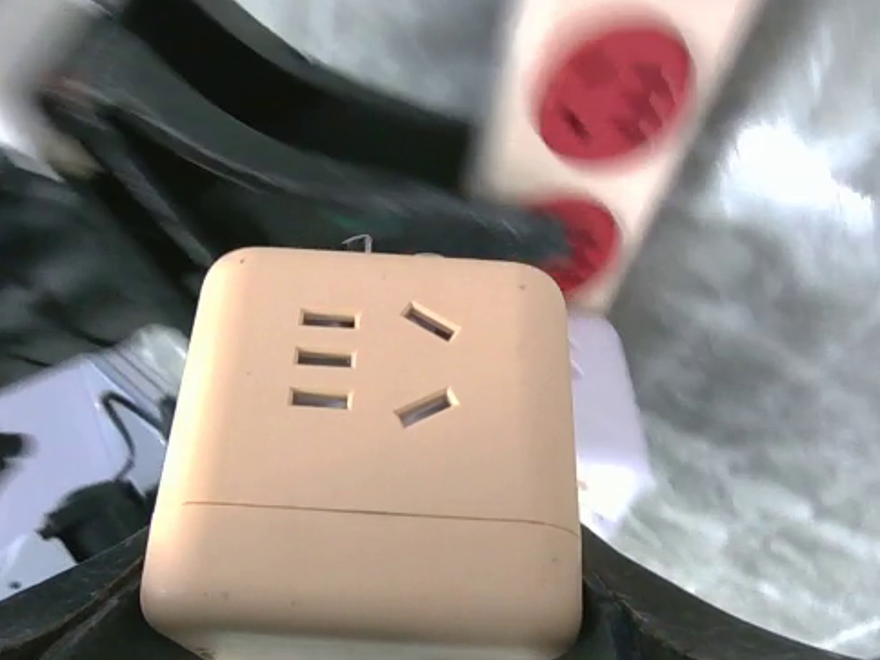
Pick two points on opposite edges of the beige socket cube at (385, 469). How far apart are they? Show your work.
Actual size ≈ 5.4 cm
Opposite edges: (168, 452), (576, 484)
Apparent size = √((576 - 168)² + (484 - 452)²) = 409 px
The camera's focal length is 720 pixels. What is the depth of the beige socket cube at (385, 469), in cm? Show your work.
Depth = focal length × actual size / apparent size = 720 × 5.4 / 409 = 9.5 cm
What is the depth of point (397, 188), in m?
0.178
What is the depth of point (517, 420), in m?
0.098
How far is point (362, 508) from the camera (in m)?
0.090
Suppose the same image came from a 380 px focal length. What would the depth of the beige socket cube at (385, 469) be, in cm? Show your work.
Depth = focal length × actual size / apparent size = 380 × 5.4 / 409 = 5.0 cm
